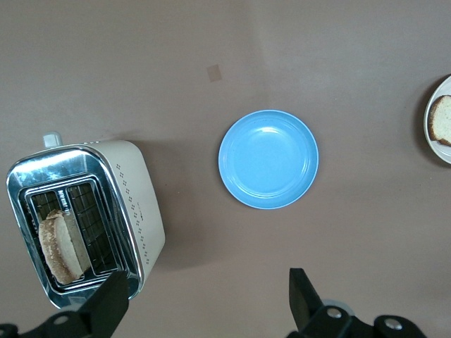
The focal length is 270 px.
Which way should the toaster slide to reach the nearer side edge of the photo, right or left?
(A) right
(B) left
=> (B) left
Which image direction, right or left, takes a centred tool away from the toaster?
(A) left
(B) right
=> (B) right
